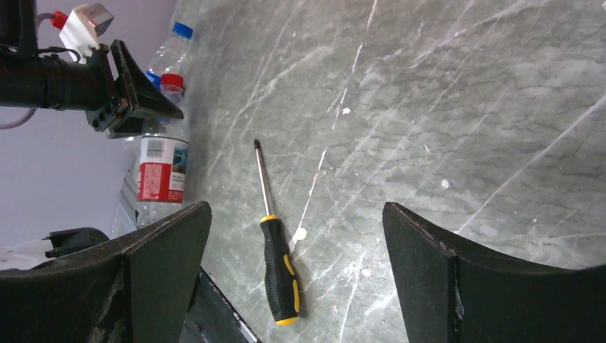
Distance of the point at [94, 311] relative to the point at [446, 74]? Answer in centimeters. 23.9 centimetres
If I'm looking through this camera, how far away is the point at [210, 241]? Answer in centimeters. 41.9 centimetres
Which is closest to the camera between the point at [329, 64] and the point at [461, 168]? the point at [461, 168]
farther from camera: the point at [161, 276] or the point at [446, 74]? the point at [446, 74]
